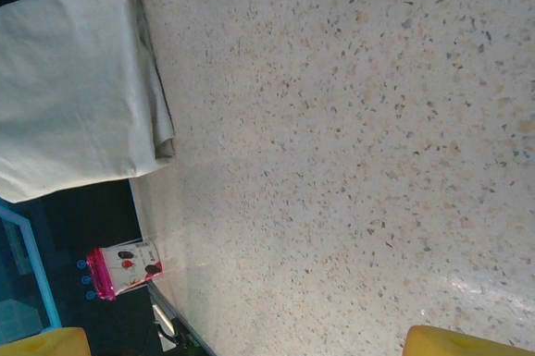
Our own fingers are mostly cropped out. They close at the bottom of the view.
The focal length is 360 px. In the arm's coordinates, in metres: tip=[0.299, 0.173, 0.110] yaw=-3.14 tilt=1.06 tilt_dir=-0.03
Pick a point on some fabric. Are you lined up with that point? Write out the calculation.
Fabric: at (55, 70)
Going straight down, the gripper lands at: (473, 245)
Gap right in the picture ≈ -0.426 m
Gap up in the picture ≈ 0.049 m
Picture right, in the arm's axes = (cos(yaw), sin(yaw)) = (cos(-3.14), sin(-3.14)) = (-1.000, -0.002)
Picture up, in the arm's axes = (-sin(yaw), cos(yaw)) = (0.002, -1.000)
Move = gap right · picture right + gap up · picture up = -0.426 · (-1.000, -0.002) + 0.049 · (0.002, -1.000) = (0.426, -0.048) m
Target = tip + move = (0.299, 0.173) + (0.426, -0.048) = (0.725, 0.125) m
Length of the move = √(0.426² + (-0.048)²) = 0.429 m
Lined up (within 0.02 m)? 0.429 ≥ 0.02, so no
